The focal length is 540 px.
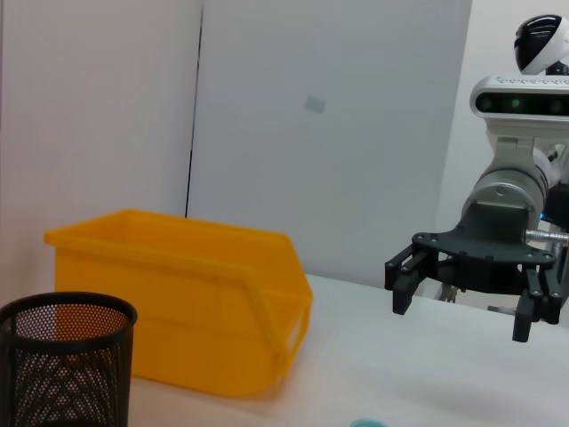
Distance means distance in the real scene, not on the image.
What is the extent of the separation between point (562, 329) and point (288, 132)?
474 millimetres

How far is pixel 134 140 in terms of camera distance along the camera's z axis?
727 mm

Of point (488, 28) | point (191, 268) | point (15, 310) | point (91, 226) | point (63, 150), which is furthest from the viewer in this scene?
point (488, 28)

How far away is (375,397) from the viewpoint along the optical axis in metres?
0.49

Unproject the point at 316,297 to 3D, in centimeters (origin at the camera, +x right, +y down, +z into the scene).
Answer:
(5.2, 11.2, 74.2)

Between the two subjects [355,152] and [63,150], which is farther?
[355,152]

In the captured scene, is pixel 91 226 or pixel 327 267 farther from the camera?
pixel 327 267

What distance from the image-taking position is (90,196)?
65.4cm

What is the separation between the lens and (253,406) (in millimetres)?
451

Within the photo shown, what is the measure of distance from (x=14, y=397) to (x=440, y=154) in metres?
0.65

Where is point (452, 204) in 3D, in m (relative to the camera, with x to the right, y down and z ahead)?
(0.741, -0.050, 2.328)

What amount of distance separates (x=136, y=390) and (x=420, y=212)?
508 mm

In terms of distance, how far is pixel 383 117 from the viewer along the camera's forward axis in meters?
0.81

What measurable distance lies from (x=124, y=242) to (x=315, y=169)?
0.36m

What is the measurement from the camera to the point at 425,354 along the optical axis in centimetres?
59.6

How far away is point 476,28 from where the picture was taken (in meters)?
2.24

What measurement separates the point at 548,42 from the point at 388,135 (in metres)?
1.36

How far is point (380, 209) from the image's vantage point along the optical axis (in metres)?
0.82

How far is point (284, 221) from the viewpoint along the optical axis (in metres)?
0.87

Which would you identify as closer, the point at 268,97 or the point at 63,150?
the point at 63,150

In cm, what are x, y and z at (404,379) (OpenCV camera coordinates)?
(12.2, 16.0, 53.2)

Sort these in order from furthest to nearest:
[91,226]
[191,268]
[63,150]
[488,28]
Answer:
[488,28], [63,150], [91,226], [191,268]

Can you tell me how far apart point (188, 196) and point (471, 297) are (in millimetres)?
1859
